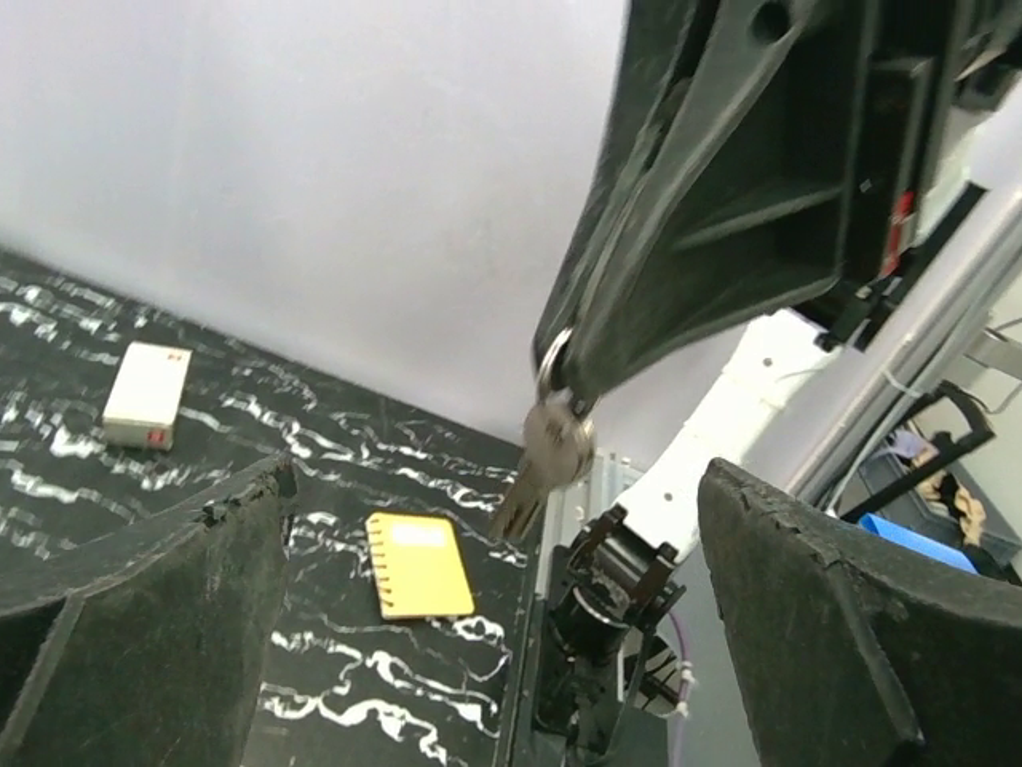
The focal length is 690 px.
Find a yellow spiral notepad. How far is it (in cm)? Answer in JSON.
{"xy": [414, 547], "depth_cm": 62.1}
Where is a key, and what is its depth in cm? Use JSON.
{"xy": [556, 435], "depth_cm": 14.7}
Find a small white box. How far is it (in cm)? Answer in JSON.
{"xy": [150, 374], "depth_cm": 64.2}
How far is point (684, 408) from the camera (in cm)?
81.3
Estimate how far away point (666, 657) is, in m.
0.629
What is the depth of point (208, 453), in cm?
63.7
